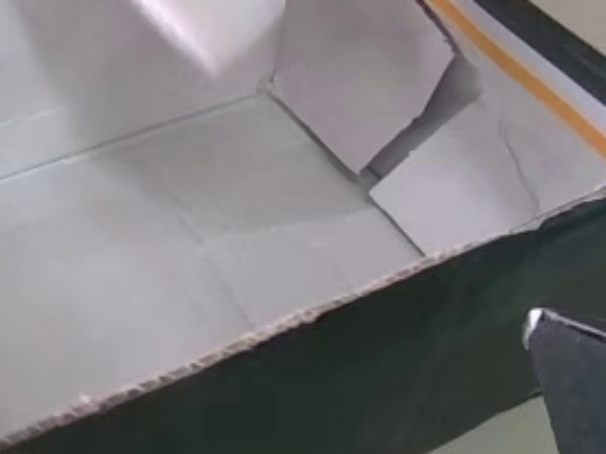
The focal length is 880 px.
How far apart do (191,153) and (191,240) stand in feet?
0.110

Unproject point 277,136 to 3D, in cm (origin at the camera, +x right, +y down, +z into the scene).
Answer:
(-0.8, -2.6, 25.8)

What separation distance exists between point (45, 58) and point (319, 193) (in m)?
0.082

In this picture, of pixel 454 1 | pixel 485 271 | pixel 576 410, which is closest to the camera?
pixel 576 410

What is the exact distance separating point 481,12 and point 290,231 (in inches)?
2.74

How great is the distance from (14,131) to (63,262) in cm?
4.1

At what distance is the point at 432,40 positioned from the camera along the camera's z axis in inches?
8.61

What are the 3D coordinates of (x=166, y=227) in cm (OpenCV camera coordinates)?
(-3.6, 0.0, 22.9)

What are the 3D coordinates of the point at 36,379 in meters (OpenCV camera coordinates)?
(-0.061, 0.035, 0.192)

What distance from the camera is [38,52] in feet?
0.735

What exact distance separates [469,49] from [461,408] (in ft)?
0.279

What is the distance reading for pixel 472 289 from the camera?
0.424 ft

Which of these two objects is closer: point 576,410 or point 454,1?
point 576,410

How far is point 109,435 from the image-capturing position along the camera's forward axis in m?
0.103

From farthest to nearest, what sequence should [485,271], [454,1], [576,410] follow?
[454,1] → [485,271] → [576,410]

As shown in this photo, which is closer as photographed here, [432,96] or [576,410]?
[576,410]

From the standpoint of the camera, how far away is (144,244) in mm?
225

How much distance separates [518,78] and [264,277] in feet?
0.244

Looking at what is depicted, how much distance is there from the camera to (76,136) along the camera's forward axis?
0.243 meters

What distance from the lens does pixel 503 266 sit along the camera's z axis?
13.1 centimetres

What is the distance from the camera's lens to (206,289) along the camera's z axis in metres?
0.216

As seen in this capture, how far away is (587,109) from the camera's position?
18.9cm
